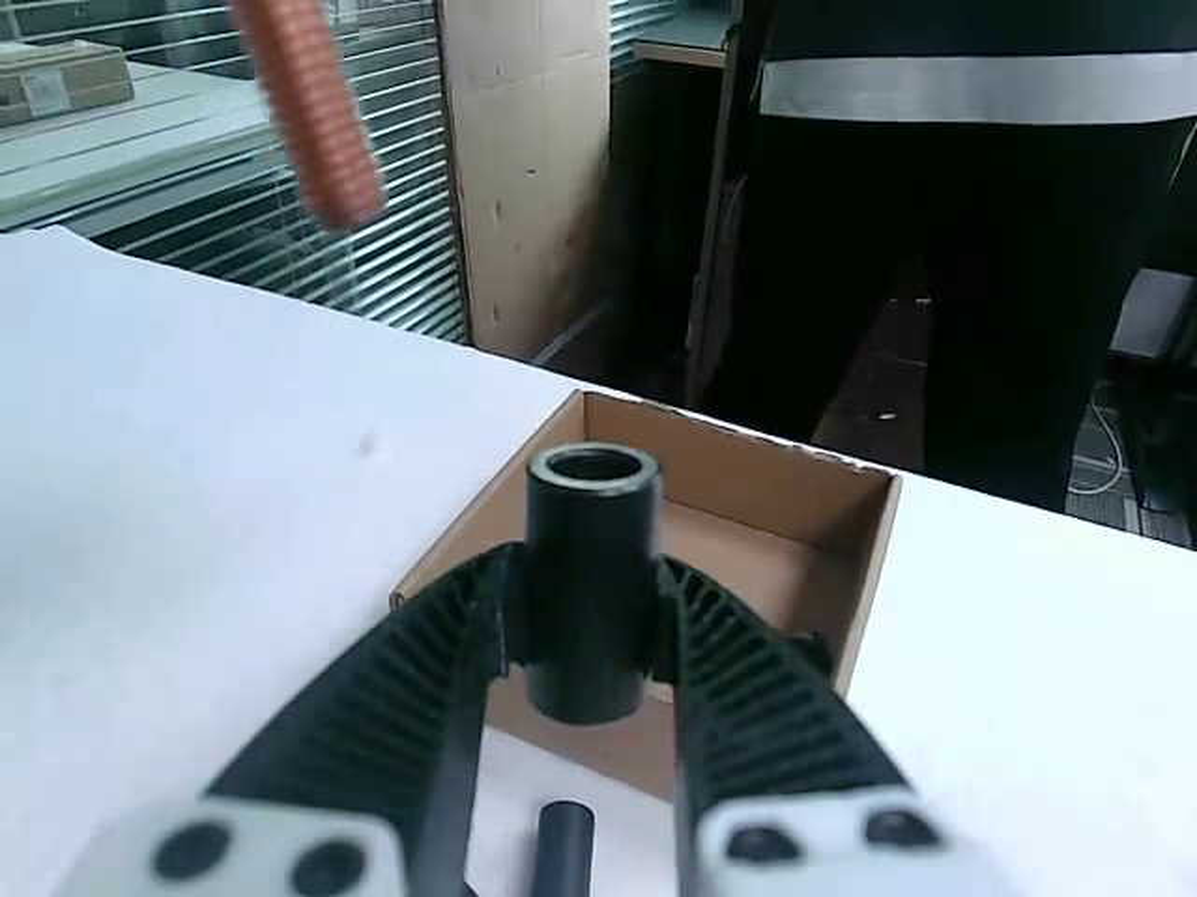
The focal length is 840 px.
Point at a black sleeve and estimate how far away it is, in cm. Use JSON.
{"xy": [593, 542], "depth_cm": 12.9}
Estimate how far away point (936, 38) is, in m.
0.660
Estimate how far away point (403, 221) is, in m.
1.023
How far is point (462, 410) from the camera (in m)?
0.470
